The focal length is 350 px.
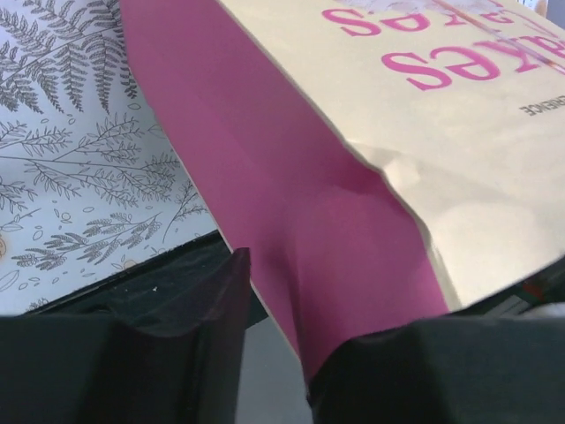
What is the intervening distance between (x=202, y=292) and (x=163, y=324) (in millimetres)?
25

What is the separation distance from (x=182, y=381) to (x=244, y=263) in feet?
0.228

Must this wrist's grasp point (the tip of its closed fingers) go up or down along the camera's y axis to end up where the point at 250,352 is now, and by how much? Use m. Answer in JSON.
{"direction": "down", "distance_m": 0.147}

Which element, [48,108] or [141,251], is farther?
[141,251]

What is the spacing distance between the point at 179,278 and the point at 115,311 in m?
0.064

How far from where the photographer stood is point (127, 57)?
0.802ft

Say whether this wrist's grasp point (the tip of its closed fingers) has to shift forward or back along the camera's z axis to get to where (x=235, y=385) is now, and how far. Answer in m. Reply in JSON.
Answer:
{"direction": "back", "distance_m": 0.049}

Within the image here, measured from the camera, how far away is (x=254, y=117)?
5.28 inches

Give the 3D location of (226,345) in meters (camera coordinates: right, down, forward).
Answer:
(-0.011, 0.030, 0.079)

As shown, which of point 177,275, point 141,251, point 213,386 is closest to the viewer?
point 213,386

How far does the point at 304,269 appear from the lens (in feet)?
0.361

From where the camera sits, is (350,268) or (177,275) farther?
(177,275)

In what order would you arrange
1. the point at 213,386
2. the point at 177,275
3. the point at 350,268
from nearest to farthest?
the point at 213,386, the point at 350,268, the point at 177,275

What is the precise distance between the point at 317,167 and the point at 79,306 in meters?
0.275

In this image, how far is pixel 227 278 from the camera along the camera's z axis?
0.105 meters

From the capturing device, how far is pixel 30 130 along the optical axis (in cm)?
24.1

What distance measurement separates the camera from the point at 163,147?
0.293 metres

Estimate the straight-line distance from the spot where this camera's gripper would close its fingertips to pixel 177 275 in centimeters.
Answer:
21.4

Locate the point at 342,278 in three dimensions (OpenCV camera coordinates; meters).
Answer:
(0.018, 0.017, 0.094)

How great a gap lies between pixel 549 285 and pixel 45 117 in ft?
1.006

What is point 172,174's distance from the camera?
30.4 centimetres

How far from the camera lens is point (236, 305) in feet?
0.322

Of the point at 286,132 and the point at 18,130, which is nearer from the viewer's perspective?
the point at 286,132

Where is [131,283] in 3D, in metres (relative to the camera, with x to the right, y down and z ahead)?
(-0.132, 0.063, 0.315)

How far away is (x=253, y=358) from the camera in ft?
1.382

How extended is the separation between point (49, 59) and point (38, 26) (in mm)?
20

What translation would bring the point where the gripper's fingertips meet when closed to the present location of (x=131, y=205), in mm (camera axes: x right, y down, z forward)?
(-121, -26, 144)
